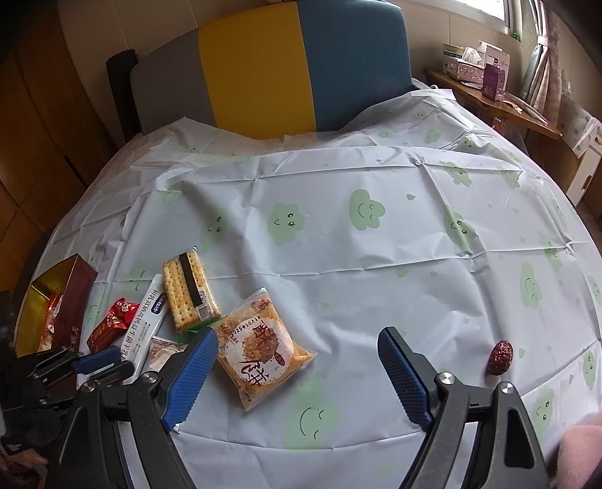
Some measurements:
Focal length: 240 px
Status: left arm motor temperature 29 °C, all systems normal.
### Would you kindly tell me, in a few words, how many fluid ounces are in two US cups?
16 US fluid ounces

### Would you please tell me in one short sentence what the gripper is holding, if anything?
The gripper is not holding anything between its jaws.

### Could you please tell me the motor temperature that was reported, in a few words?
29 °C

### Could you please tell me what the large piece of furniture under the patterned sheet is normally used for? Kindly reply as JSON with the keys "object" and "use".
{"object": "bed", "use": "sleeping or resting"}

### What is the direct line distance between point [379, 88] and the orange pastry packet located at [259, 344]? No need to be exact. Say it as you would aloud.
Eighty-five centimetres.

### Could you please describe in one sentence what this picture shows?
Black and blue robot grippers reach over a bed covered with a white sheet with smiling green shapes, on which there are some packaged snacks and a dark red, wrinkled, oval item.

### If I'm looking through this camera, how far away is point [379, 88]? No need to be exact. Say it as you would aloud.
Sixty-six centimetres.

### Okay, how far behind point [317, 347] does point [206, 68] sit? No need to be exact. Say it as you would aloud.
Forty-five centimetres.

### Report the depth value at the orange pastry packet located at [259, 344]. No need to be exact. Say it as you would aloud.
Seventeen centimetres.

